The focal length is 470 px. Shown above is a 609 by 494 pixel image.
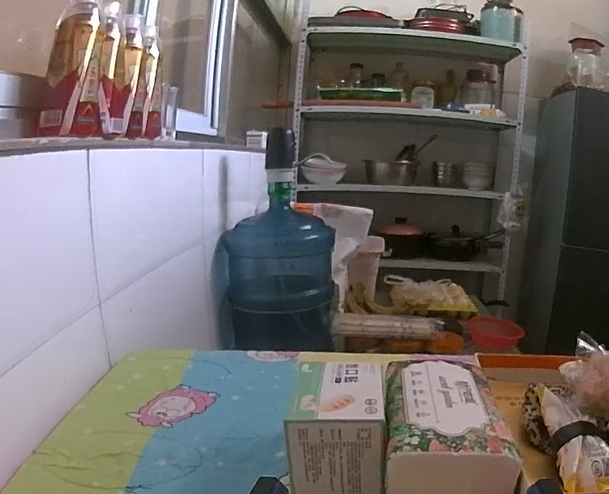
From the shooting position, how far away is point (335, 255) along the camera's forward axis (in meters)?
1.47

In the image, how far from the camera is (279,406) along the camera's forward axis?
42.4 cm

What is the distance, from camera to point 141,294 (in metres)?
0.68

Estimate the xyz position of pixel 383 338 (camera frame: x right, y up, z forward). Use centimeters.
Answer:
(18.9, -22.2, 110.9)

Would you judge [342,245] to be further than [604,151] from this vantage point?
No

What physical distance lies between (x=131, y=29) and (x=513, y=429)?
0.69 meters

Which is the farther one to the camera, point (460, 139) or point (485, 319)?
point (460, 139)

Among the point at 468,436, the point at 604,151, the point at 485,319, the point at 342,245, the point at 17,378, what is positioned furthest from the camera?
the point at 604,151

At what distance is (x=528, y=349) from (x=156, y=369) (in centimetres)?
203.8

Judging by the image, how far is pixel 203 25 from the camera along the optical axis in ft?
3.97

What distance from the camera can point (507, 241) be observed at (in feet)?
6.56

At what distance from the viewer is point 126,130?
0.61m

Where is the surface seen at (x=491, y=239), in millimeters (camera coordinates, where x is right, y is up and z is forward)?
(859, 57, 2071)

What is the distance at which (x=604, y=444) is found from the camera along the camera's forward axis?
0.27m

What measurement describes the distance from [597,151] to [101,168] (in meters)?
1.91

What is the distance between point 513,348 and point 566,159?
1.03 meters

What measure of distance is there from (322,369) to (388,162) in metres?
1.91

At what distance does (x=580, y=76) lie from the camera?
1971 millimetres

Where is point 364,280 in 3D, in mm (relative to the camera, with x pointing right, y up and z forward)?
(203, -113, 1575)

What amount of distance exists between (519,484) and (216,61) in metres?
1.30

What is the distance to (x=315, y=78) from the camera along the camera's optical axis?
2.31 m

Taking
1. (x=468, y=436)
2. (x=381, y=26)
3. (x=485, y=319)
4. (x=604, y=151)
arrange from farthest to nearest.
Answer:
(x=381, y=26)
(x=604, y=151)
(x=485, y=319)
(x=468, y=436)
